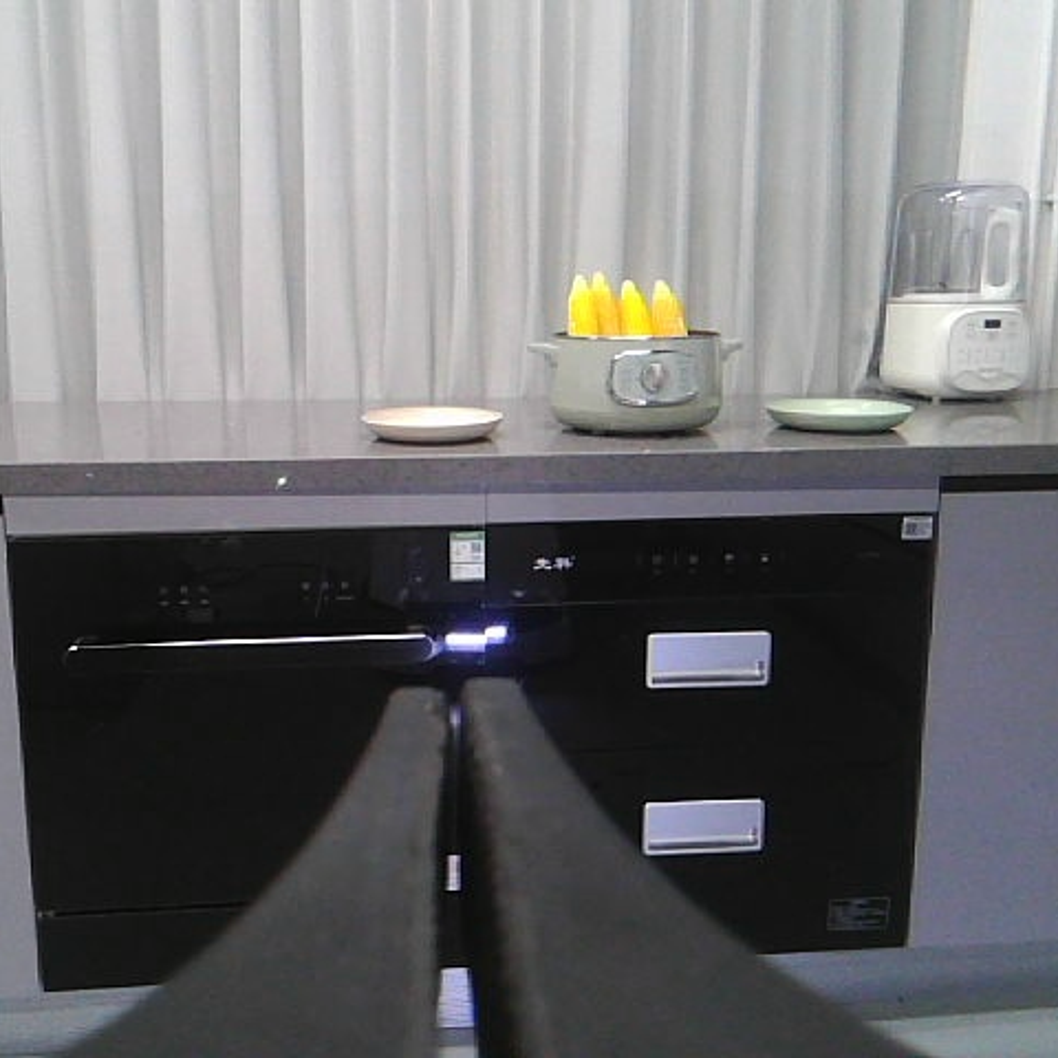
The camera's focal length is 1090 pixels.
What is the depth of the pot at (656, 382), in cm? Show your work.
Physical size ≈ 23.7 cm
Endpoints: (552, 384), (722, 381)
Size in pixels = √((722 - 552)² + (384 - 381)²) = 170 px
Depth = focal length × physical size / size in pixels = 1090 × 23.7 / 170 = 152.0 cm
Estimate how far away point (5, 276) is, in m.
1.894
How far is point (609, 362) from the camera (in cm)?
148.9
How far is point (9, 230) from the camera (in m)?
1.881
